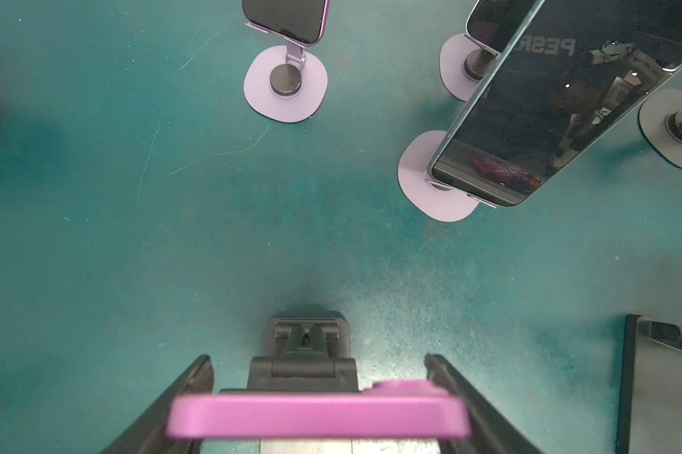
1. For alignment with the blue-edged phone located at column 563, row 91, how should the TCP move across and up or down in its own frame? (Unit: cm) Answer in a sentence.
Aligning the claw with the blue-edged phone located at column 563, row 91 in gripper coordinates takes 13.0 centimetres right and 8.0 centimetres up.
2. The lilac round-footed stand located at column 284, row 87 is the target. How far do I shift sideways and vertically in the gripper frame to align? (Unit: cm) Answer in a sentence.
The in-plane displacement from the gripper axis to the lilac round-footed stand located at column 284, row 87 amounts to 3.3 centimetres left and 7.6 centimetres up.
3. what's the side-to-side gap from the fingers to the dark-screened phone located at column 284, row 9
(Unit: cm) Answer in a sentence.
I need to move sideways to line up with the dark-screened phone located at column 284, row 9, and the move is 2.5 centimetres left.
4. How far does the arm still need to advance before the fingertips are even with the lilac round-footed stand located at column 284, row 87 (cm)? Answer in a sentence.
Depth-wise, along the approach, the lilac round-footed stand located at column 284, row 87 lies in front of the fingers by 23.3 centimetres.
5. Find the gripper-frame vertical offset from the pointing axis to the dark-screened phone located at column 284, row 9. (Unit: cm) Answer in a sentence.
The up/down move of the end effector in its own frame that lines it up with the dark-screened phone located at column 284, row 9 is 12.8 centimetres up.
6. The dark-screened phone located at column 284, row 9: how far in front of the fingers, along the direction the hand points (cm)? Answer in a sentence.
Along the gripper's pointing direction, the dark-screened phone located at column 284, row 9 lies ahead of the fingertips by 18.6 centimetres.
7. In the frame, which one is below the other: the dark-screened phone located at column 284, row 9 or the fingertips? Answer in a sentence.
The fingertips appear below the dark-screened phone located at column 284, row 9 in the frame.
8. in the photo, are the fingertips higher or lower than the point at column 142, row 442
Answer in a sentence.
The fingertips are higher in the photo.
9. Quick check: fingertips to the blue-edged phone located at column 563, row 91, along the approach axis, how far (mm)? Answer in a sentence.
Ignoring sideways offset, the blue-edged phone located at column 563, row 91 is ahead of the fingertips along the gripper's axis by 94 millimetres.
